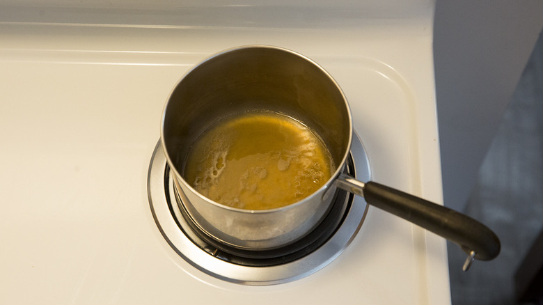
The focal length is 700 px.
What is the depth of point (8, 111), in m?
0.668
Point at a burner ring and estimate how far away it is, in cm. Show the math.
Position in the image: (241, 264)
Edges: (158, 226), (352, 237)
Apparent span = √((352 - 158)² + (237 - 226)²) = 194 px
Physical span ≈ 16.9 cm
Distance from the camera = focal length · physical span / apparent span = 700 · 16.9 / 194 = 61.0 cm
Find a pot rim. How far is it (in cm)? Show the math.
Position in the image: (267, 210)
Edges: (160, 121), (349, 149)
Apparent span = √((349 - 160)² + (149 - 121)²) = 191 px
Physical span ≈ 15.1 cm
Distance from the camera = focal length · physical span / apparent span = 700 · 15.1 / 191 = 55.3 cm
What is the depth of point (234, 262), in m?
0.608
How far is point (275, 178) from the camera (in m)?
0.650
